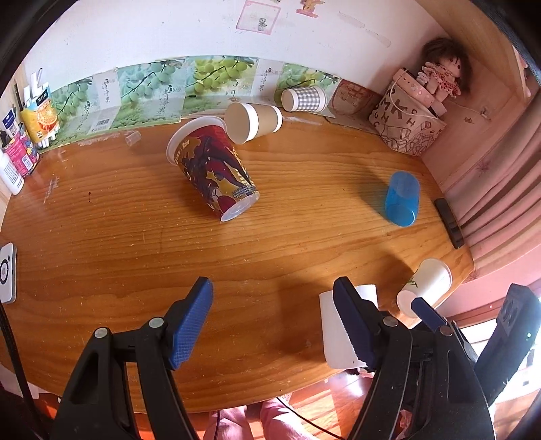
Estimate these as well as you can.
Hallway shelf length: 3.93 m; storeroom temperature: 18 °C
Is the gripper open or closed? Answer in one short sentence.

The gripper is open.

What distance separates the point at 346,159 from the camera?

Approximately 0.390 m.

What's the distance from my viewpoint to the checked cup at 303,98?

Maybe 0.382 m.

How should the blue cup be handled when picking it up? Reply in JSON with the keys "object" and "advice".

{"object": "blue cup", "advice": "Grip it gently around its sides so that it is not squashed or knocked over."}

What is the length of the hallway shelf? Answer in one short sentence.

The hallway shelf is 3.93 m long.

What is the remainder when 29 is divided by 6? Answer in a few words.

The remainder is 5.

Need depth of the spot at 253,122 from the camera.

Roughly 0.285 m from the viewpoint.

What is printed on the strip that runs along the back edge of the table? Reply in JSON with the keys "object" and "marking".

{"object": "strip along the back edge of the table", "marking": "pictures of green leaves"}

